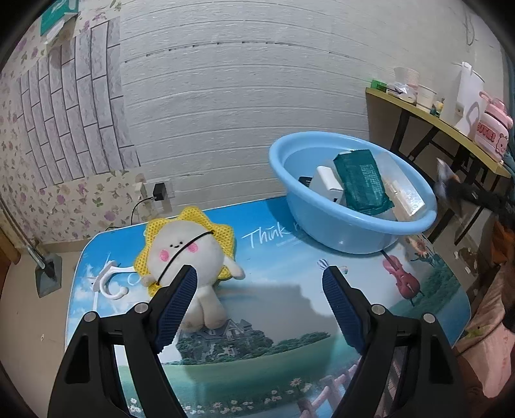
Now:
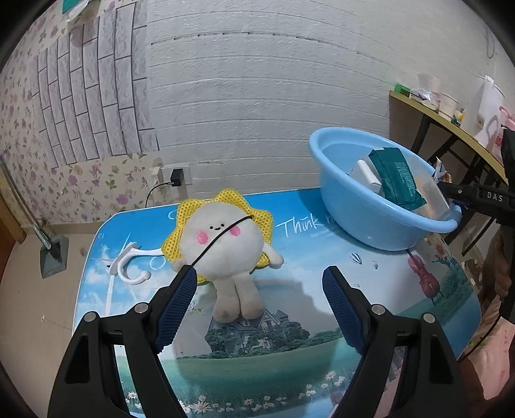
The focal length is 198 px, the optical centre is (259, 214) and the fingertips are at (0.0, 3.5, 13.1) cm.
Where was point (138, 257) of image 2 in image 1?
[118, 274]
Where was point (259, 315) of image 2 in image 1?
[221, 325]
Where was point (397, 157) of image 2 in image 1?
[364, 159]
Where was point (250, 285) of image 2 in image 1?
[212, 297]
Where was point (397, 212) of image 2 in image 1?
[354, 218]
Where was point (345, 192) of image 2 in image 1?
[301, 202]
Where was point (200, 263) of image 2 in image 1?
[164, 279]
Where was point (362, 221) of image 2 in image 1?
[327, 227]
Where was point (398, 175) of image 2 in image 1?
[363, 179]
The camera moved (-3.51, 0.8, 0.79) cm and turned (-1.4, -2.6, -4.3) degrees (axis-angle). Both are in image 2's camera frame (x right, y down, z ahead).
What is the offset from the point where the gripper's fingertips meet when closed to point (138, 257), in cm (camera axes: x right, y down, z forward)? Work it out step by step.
In image 1: (118, 274)
Lens distortion: too large to triangulate
Estimated depth ≈ 20.9 cm
Right of the camera ≈ -14.9 cm
Down from the camera ≈ 5.3 cm
Offset = (right, down, depth) - fingertips = (-14.9, 5.3, 20.9) - (0.0, 3.5, 13.1) = (-14.9, 1.8, 7.8) cm
Between the fingers? no
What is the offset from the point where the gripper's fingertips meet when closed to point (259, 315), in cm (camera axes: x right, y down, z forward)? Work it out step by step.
In image 1: (221, 325)
Lens distortion: too large to triangulate
Estimated depth ≈ 15.8 cm
Right of the camera ≈ 0.0 cm
Down from the camera ≈ 8.9 cm
Offset = (right, down, depth) - fingertips = (0.0, 8.9, 15.8) - (0.0, 3.5, 13.1) = (0.0, 5.4, 2.7) cm
Between the fingers? no
